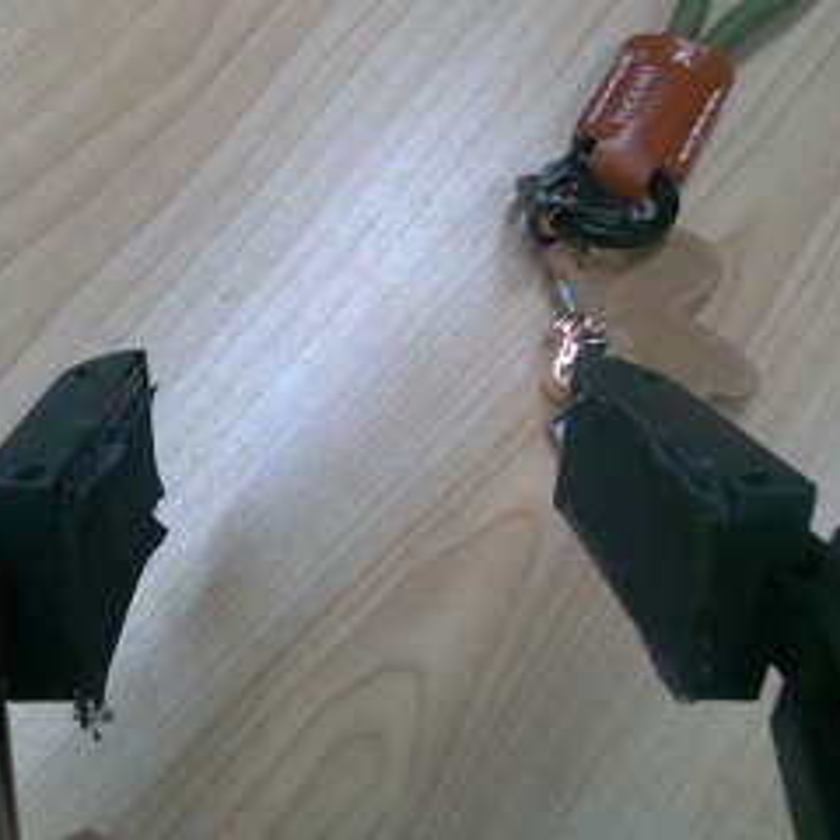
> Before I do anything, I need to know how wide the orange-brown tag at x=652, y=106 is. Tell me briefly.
That'd be about 2.5cm.
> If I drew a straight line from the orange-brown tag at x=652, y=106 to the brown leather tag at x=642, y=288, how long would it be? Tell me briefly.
Straight line: 3.9cm.
